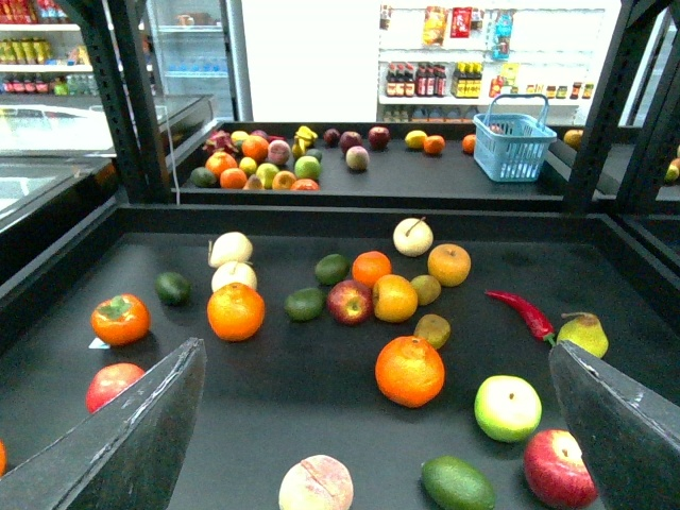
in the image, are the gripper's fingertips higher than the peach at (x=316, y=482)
Yes.
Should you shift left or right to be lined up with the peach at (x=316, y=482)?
Left.
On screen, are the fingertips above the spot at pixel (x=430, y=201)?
No.
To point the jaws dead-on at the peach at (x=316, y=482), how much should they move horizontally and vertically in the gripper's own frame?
3.4 centimetres to the left / 35.8 centimetres down.
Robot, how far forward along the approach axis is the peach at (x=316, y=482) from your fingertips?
19.2 centimetres.
